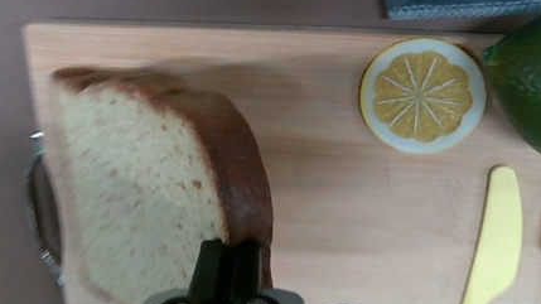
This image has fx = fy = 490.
Of the yellow knife and the dark crust located at 226,135, the one farther from the camera is the yellow knife.
The estimated depth of the lemon slice located at 421,92 from the camera is 233 mm.
Edge to edge, the lemon slice located at 421,92 spans 58 mm.
